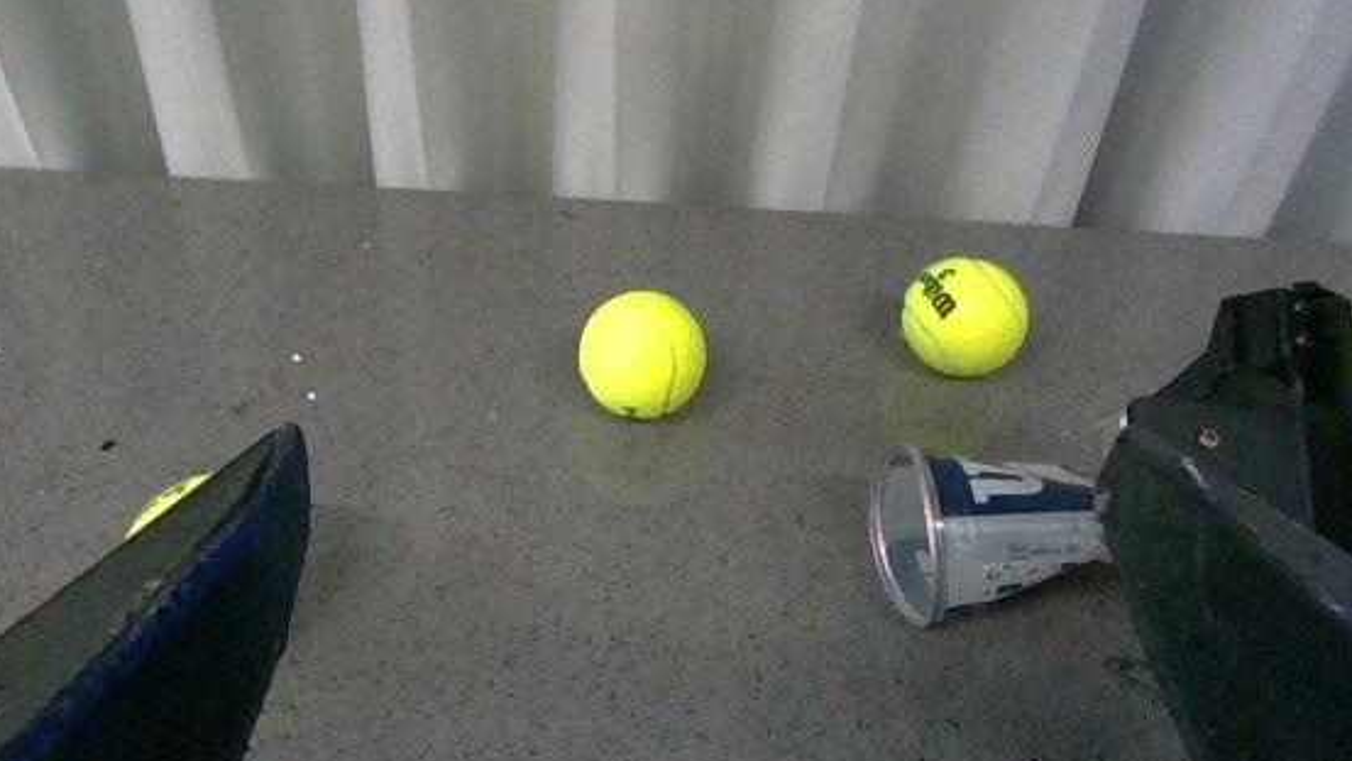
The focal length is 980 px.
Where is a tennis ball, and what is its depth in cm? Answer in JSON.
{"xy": [641, 346], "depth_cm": 49.8}
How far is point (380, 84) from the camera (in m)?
0.69
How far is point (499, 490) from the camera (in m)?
0.48
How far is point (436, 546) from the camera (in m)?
0.45
